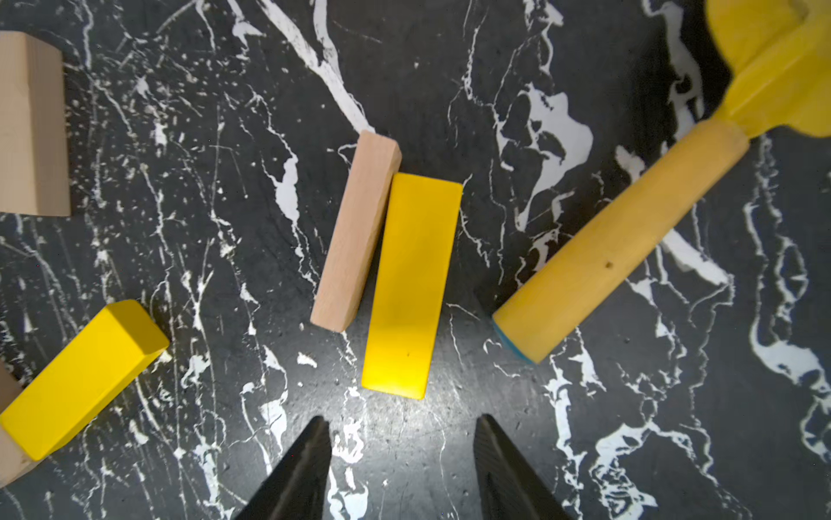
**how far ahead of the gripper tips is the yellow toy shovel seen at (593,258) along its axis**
Close to 1.4 in.

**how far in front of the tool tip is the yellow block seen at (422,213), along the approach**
Something like 2.1 in.

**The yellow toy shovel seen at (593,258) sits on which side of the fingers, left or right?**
Confirmed: right.

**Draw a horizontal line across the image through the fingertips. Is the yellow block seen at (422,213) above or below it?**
In the image, the yellow block seen at (422,213) is above the fingertips.

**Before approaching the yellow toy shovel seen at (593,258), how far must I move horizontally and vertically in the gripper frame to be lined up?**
Move the gripper 2.7 in right and 1.6 in up.

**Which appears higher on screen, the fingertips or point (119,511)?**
The fingertips are higher in the photo.

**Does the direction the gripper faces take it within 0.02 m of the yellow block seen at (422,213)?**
no

